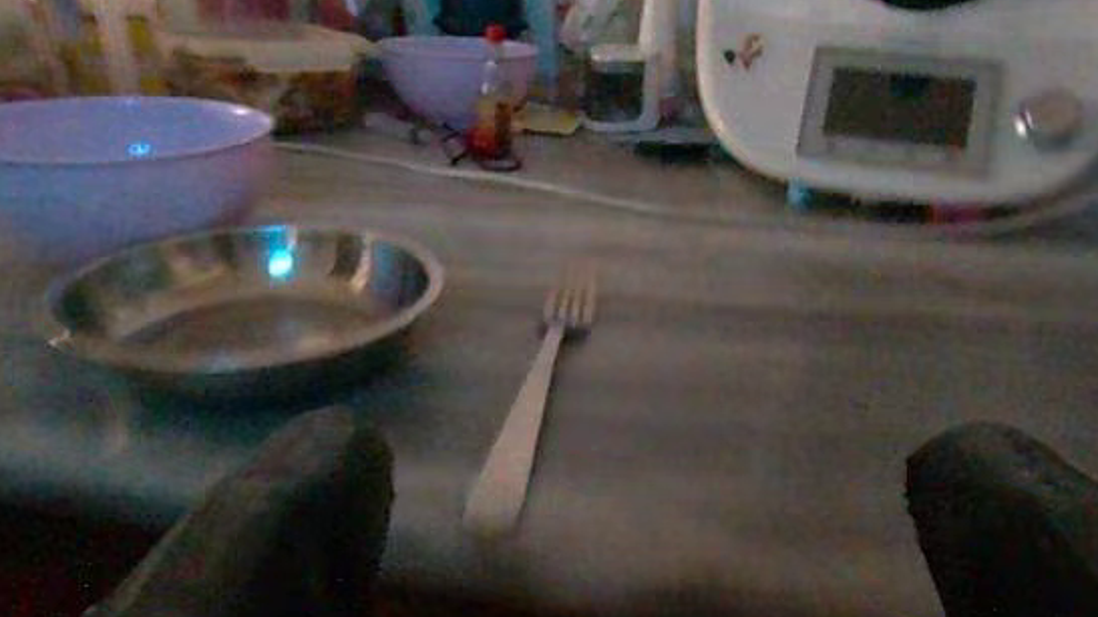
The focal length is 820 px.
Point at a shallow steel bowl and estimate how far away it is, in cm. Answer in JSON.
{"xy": [246, 298], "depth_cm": 32.7}
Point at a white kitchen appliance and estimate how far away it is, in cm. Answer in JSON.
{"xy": [934, 57], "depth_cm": 51.2}
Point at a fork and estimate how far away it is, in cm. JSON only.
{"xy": [527, 408], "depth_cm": 28.0}
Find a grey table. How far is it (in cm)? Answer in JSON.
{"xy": [793, 398], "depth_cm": 30.6}
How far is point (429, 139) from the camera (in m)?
0.614
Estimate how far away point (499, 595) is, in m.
0.217
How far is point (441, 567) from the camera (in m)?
0.220
